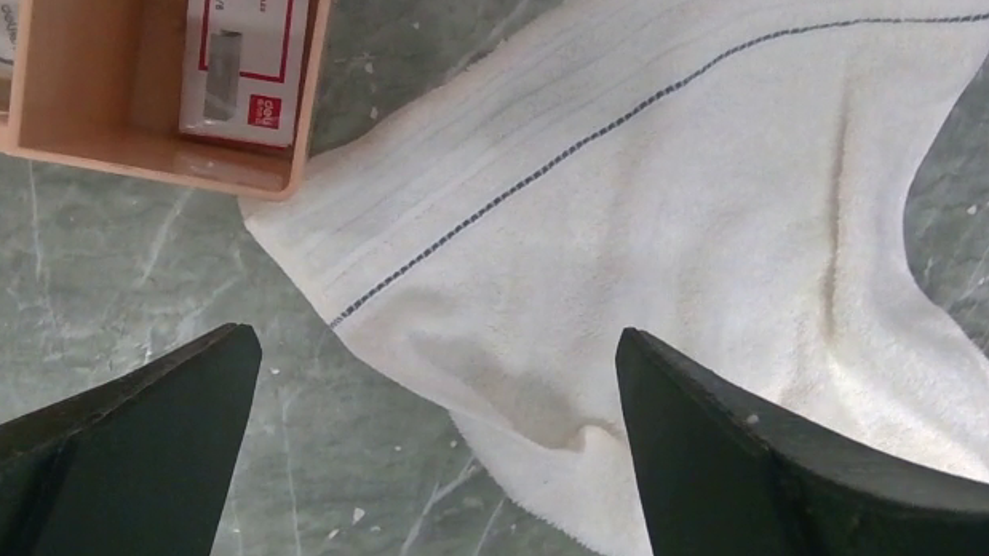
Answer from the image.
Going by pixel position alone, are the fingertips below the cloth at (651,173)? Yes.
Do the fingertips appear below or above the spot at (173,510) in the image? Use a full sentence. In the image, the fingertips are above the spot at (173,510).
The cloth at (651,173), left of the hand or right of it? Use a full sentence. To grasp the cloth, the jaws have to slide right.
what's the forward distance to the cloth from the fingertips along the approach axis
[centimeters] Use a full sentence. In the pointing direction, the distance still to close between the jaws and the cloth is 11.9 centimetres.
